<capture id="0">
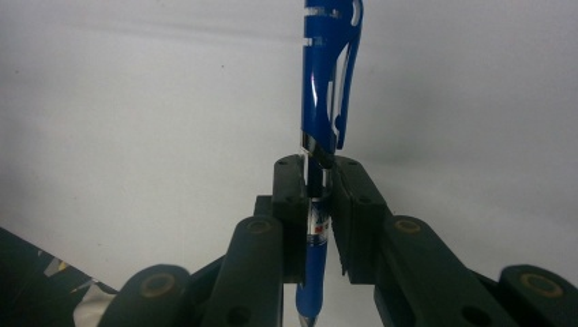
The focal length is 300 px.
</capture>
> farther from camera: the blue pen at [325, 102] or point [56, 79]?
point [56, 79]
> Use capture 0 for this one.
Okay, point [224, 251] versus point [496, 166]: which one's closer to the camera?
point [496, 166]
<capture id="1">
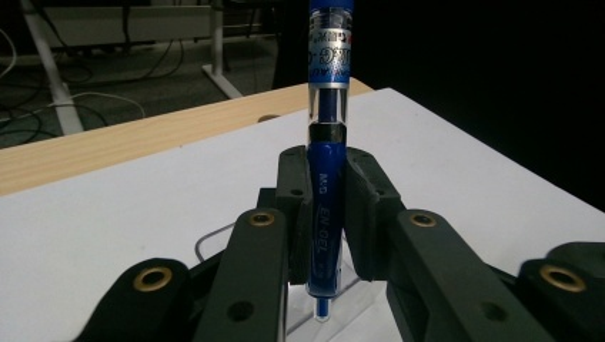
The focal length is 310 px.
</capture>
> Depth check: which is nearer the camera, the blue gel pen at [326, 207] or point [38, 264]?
the blue gel pen at [326, 207]
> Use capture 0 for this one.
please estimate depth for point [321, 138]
~7.6 cm
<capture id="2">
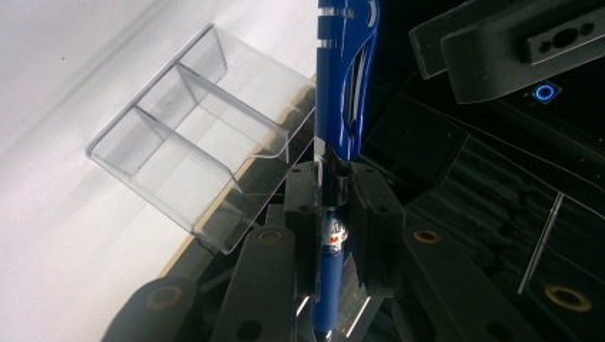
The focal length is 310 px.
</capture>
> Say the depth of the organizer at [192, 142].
~19.4 cm
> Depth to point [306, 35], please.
~38.6 cm
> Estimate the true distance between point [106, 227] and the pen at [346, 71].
~25.9 cm
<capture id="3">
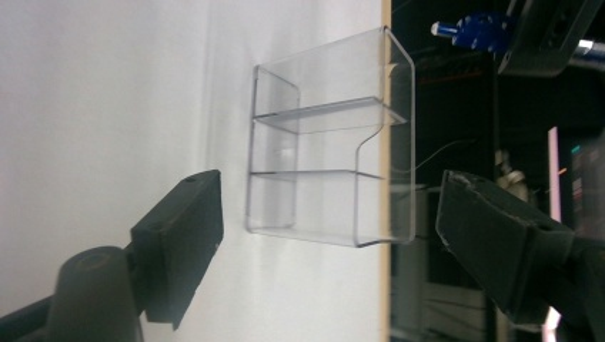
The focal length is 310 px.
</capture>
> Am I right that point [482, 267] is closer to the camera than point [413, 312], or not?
yes
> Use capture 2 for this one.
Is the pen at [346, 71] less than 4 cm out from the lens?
no
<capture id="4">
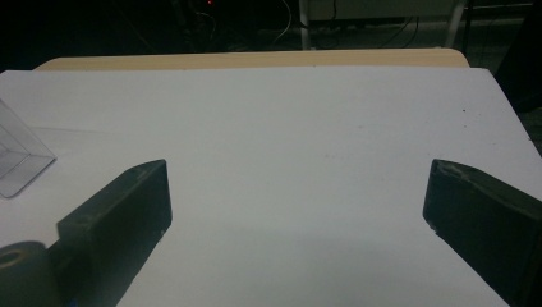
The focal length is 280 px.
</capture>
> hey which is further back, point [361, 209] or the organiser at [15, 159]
the organiser at [15, 159]
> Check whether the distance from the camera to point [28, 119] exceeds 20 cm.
yes
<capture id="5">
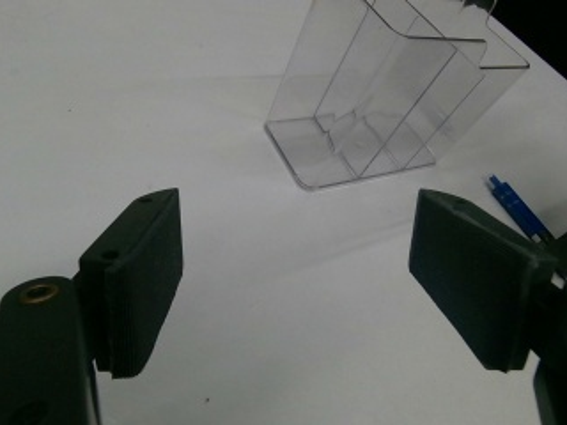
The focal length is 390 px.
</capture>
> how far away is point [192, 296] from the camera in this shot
~16.9 cm
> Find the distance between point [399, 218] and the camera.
~24.4 cm
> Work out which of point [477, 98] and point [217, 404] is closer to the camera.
point [217, 404]
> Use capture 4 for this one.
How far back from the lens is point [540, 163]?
~21.6 cm
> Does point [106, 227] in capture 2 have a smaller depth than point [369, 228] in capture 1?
no
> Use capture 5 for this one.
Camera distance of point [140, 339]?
~7.5 cm
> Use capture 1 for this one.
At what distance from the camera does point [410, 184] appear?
~37.5 cm
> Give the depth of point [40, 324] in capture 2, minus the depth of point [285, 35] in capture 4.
-142.5 cm
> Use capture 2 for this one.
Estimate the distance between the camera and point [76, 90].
~16.5 cm
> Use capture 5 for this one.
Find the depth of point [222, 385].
~15.2 cm
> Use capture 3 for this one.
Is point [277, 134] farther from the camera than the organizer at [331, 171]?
yes
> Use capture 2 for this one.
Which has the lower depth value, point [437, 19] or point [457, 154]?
point [437, 19]
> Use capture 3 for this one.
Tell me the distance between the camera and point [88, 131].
~14.5 cm
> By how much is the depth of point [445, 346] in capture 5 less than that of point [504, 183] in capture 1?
21.4 cm
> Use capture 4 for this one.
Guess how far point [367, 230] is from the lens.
~19.6 cm
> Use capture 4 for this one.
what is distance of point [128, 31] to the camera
~142.7 cm
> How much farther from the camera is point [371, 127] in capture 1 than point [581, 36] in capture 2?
37.6 cm
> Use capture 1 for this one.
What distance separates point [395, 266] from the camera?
~7.9 cm
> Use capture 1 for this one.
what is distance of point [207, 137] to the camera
~40.4 cm
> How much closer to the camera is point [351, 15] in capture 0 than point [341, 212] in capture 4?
14.4 cm
